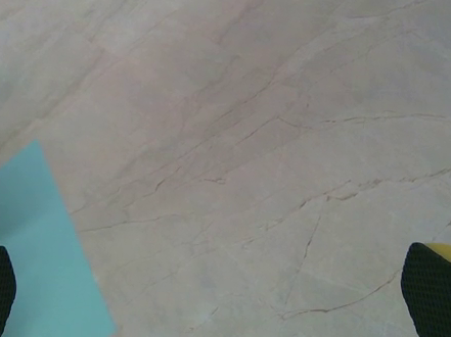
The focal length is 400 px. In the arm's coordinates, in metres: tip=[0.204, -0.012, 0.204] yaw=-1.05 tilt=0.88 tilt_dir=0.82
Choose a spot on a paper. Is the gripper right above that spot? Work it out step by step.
Paper: pixel (15, 211)
Where the gripper would land: (306, 267)
Offset right in the image ≈ -0.257 m
Offset up in the image ≈ 0.049 m
Image right, in the arm's axes = (cos(yaw), sin(yaw)) = (cos(-1.05), sin(-1.05)) = (0.498, -0.867)
Image up, in the arm's axes = (-sin(yaw), cos(yaw)) = (0.867, 0.498)
Move = offset right * image right + offset up * image up = -0.257 * (0.498, -0.867) + 0.049 * (0.867, 0.498) = (-0.086, 0.247) m
Target = tip + move = (0.204, -0.012) + (-0.086, 0.247) = (0.118, 0.235) m
Distance to move = sqrt((-0.086)^2 + 0.247^2) = 0.262 m
Lined up (within 0.02 m)? 0.262 >= 0.02, so no
